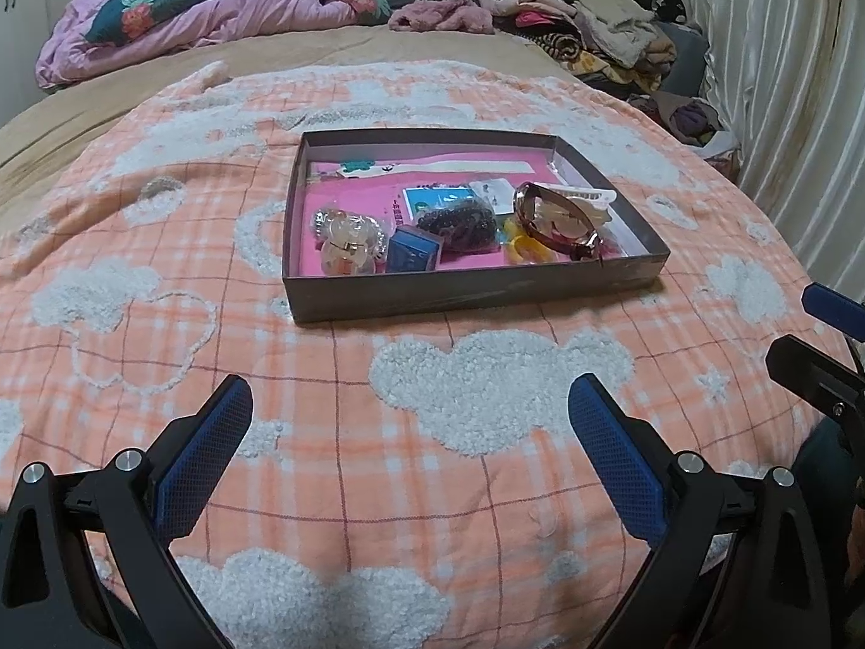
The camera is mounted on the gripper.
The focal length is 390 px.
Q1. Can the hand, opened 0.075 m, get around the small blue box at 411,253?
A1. Yes

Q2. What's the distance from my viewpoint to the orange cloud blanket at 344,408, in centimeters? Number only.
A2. 20.8

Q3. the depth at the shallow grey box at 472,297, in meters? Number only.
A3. 0.257

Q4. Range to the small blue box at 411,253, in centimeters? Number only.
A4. 24.4

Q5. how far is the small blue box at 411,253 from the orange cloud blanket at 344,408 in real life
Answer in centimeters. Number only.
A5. 10.3

